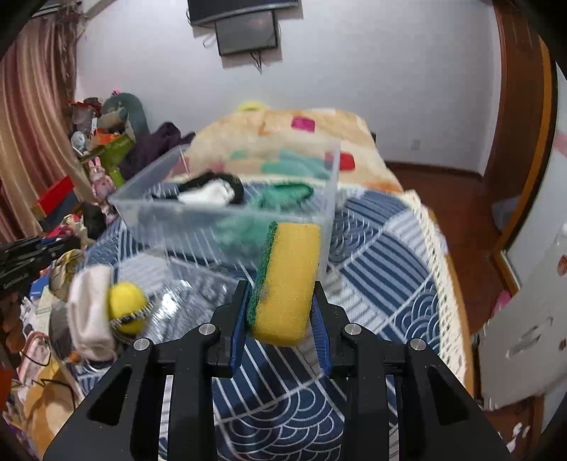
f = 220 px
### How far is the spot at pixel (366, 277) from where the picture was taken?
Roughly 193 mm.

### How far is the spot at pixel (395, 101) from where the picture was taken?
Roughly 1211 mm.

### How far is the spot at pixel (402, 367) from where the picture was taken?
Roughly 61 mm.

### How far is the spot at pixel (306, 285) from where the picture was taken?
Roughly 108 mm.

### How far is the spot at pixel (133, 81) from where the picture was taken?
Roughly 1167 mm.

### How far is the spot at pixel (430, 233) from where the picture was taken?
Roughly 225 mm.

### Find the depth of the spot at pixel (222, 50).
Around 1024 mm.

### Between the spot at pixel (366, 277) and the spot at pixel (430, 233), how far is it?
approx 119 mm

